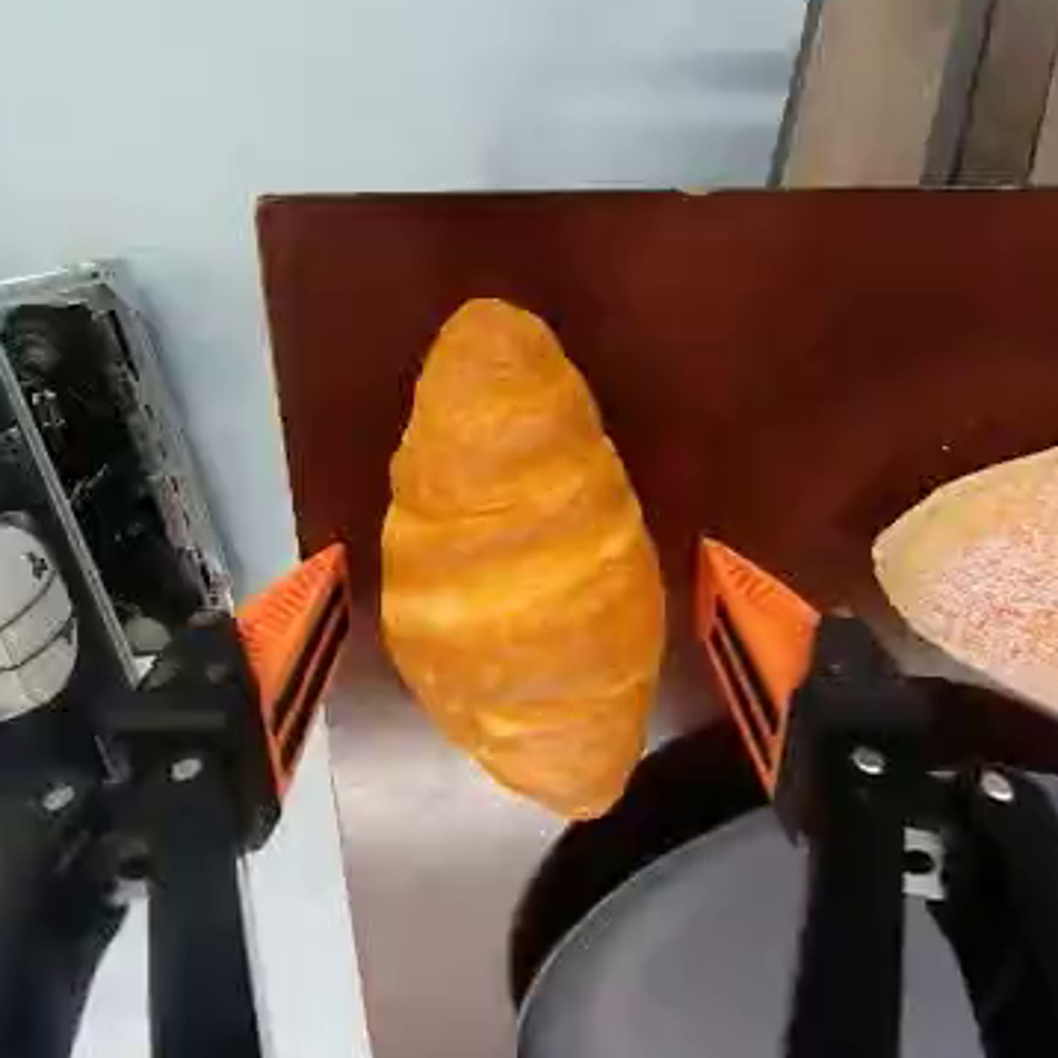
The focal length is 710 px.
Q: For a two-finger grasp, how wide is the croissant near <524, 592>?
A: 0.060 m
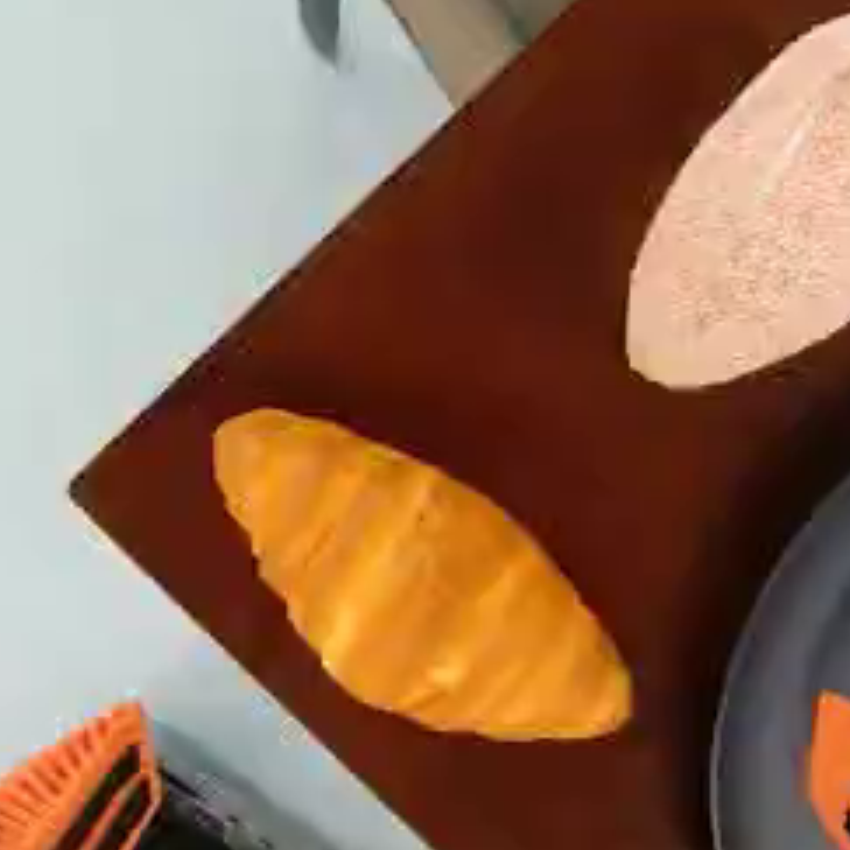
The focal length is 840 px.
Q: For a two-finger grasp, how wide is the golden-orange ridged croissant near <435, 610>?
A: 0.064 m
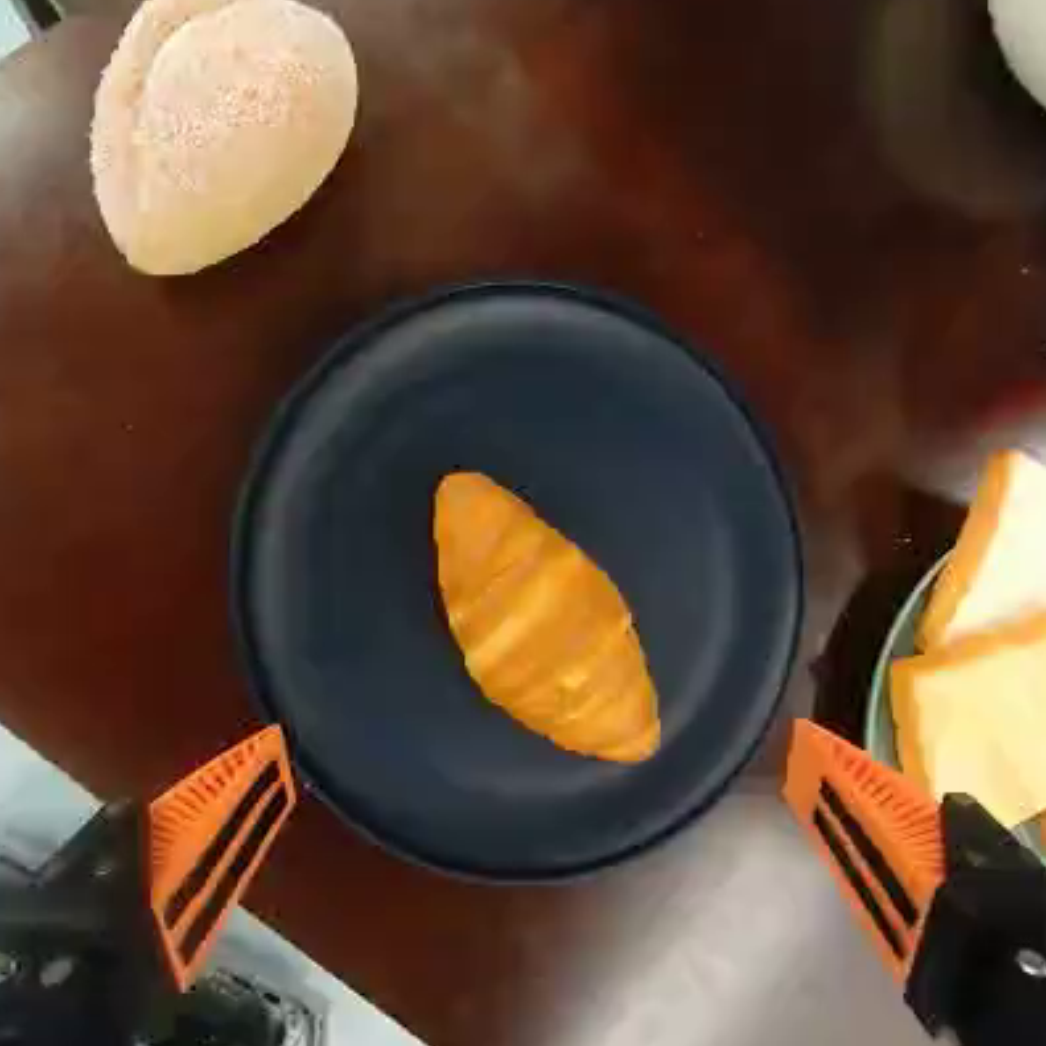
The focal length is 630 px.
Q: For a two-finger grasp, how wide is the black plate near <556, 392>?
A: 0.249 m
